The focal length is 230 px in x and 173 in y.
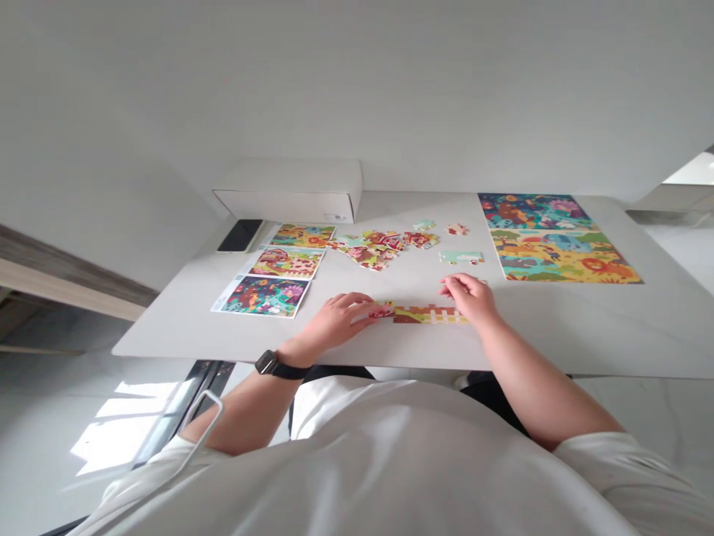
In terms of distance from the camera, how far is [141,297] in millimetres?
776

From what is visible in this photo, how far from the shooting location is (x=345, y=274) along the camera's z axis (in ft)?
1.862

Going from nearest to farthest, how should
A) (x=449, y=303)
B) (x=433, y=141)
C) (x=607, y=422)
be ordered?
(x=607, y=422), (x=449, y=303), (x=433, y=141)

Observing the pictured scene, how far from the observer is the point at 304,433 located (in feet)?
1.453

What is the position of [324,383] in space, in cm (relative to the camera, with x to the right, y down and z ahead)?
(-7.3, 35.2, 53.8)

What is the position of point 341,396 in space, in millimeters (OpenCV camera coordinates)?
(-31, 366, 498)

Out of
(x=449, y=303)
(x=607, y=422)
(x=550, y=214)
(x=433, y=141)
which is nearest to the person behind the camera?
(x=607, y=422)

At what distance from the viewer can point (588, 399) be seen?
0.271 metres

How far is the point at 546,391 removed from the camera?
0.288 meters

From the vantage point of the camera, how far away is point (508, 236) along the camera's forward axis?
0.608 metres

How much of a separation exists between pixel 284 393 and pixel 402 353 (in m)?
0.211

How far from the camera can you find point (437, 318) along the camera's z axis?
458mm

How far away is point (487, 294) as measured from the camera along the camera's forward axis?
39.2 centimetres

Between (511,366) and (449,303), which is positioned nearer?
(511,366)

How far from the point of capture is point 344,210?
27.85 inches

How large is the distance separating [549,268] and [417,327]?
39.2 cm

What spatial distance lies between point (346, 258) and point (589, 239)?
0.678m

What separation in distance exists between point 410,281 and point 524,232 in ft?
1.318

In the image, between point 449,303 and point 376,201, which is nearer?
point 449,303

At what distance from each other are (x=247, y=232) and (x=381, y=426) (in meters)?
0.716

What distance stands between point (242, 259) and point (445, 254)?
0.514 m

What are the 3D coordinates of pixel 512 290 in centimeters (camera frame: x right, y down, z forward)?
(35.5, 6.8, 48.8)

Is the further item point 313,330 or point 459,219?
point 459,219
